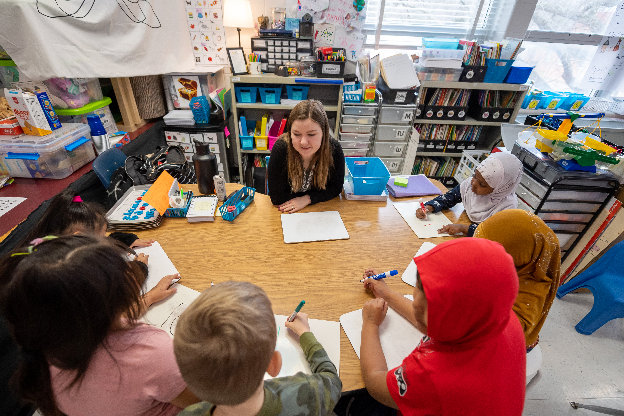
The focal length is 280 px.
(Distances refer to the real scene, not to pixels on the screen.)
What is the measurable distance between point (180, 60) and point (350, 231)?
216 centimetres

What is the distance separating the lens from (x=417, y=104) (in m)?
2.64

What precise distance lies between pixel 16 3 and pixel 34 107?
1.59 ft

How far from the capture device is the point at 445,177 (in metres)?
3.23

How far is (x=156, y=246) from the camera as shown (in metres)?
1.17

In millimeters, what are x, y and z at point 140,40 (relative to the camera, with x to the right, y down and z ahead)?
(-1215, -1179, 2033)

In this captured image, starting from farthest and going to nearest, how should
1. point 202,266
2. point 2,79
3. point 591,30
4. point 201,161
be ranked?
point 591,30, point 2,79, point 201,161, point 202,266

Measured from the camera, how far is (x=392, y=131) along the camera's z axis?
2.71 m

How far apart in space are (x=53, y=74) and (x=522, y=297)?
2474 mm

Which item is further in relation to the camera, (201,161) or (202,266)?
(201,161)

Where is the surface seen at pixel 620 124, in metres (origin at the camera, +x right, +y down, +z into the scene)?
(3.28, -0.88, 3.13)

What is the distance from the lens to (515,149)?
2.09 m

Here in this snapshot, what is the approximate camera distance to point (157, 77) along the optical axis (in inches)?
99.8

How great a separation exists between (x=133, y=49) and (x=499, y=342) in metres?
2.56

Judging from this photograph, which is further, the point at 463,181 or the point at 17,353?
the point at 463,181

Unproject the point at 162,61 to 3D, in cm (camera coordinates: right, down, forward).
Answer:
(-118, -115, 226)

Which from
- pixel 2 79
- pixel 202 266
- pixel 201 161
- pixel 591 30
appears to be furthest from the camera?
pixel 591 30

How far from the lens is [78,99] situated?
1.81 m

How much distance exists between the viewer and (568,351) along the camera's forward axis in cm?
172

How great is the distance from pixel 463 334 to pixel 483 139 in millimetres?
3143

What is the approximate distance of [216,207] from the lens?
55.6 inches

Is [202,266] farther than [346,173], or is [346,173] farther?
[346,173]

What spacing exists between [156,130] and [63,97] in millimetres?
761
